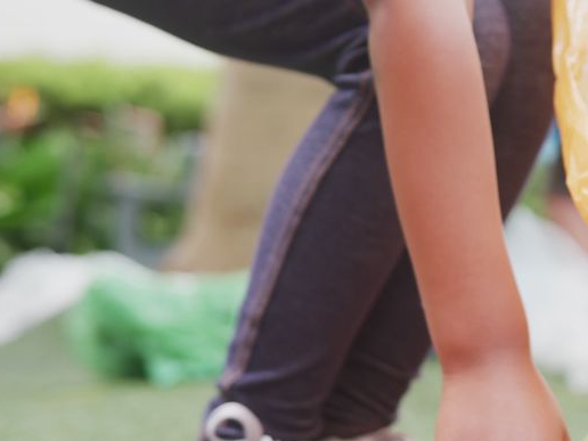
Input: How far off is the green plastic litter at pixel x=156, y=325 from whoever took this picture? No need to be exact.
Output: roughly 239 centimeters
